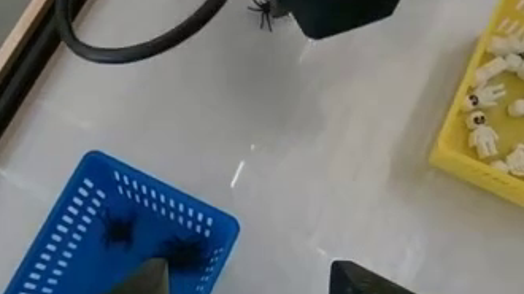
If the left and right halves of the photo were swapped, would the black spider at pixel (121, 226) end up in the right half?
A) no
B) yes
B
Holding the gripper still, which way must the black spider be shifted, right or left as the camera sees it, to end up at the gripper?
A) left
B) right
B
